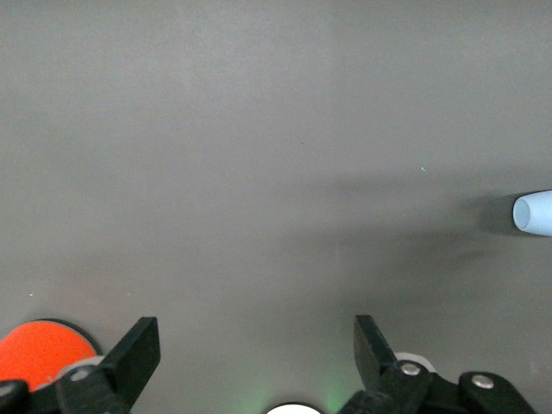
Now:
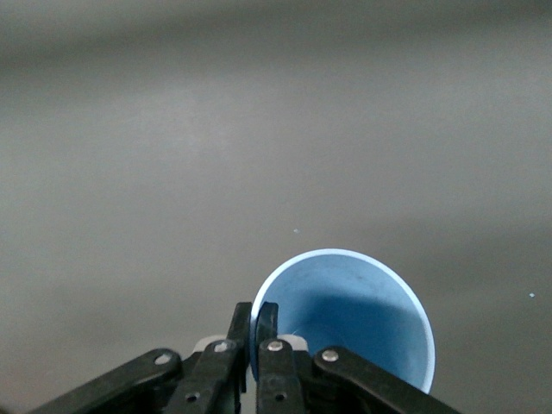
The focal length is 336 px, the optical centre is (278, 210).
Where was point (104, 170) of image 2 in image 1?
[215, 73]
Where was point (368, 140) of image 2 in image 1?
[529, 70]
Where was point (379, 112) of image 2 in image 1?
out of view
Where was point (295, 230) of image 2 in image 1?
[423, 166]
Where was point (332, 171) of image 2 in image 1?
[479, 102]
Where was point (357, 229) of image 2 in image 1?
[489, 171]
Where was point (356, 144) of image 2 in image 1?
[514, 74]
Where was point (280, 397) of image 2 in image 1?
on the gripper
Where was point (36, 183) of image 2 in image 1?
[129, 81]
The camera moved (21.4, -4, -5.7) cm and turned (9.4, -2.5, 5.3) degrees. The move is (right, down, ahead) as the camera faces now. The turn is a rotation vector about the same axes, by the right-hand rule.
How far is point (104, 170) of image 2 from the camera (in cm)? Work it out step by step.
Same point in image 1: (215, 73)
Lens distortion: small
Without the rotation = (215, 73) rotated by (-9.4, 2.5, -5.3) degrees = (224, 140)
Disparity in x = 224 - 104 = 120 px
Pixels from centre = 224 - 278 = -54 px
Depth = (focal length * move right - pixels from centre * move ahead) / disparity = (336 * 21.4 - (-54) * (-5.7)) / 120 = (7190.4 - 307.8) / 120 = 6882.6 / 120 = 57.4 cm
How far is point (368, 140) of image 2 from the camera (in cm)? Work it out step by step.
Same point in image 1: (529, 70)
Lens distortion: small
Without the rotation = (529, 70) rotated by (-9.4, 2.5, -5.3) degrees = (526, 106)
Disparity in x = 526 - 368 = 158 px
Pixels from centre = 526 - 278 = 248 px
Depth = (focal length * move right - pixels from centre * move ahead) / disparity = (336 * 21.4 - 248 * (-5.7)) / 158 = (7190.4 - (-1413.6)) / 158 = 8604 / 158 = 54.5 cm
